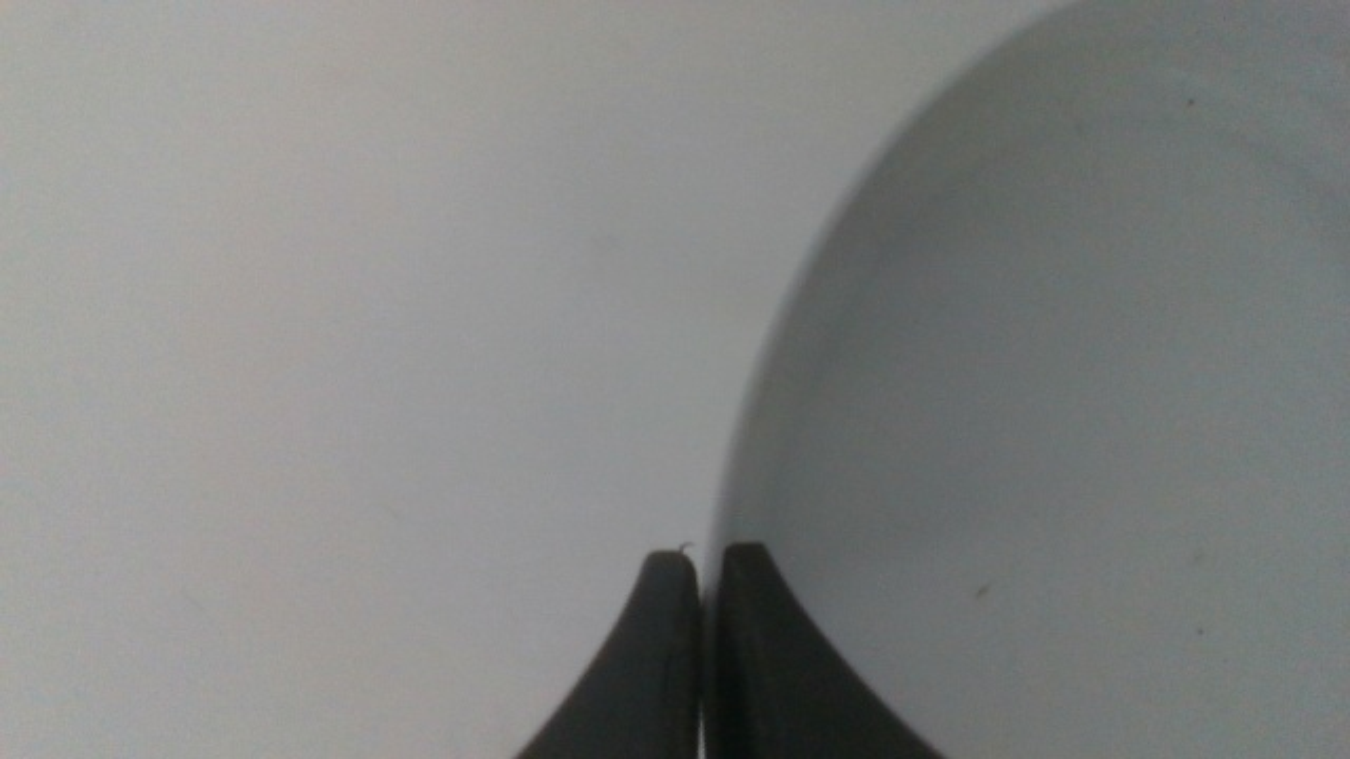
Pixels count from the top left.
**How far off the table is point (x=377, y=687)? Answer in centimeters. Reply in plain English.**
Point (x=377, y=687) is 0.0 cm above the table.

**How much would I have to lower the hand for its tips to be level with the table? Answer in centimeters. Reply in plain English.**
The tool tip's height over the table is 16.4 cm.

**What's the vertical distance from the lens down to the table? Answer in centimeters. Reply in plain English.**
The camera is 27.9 cm above the table.

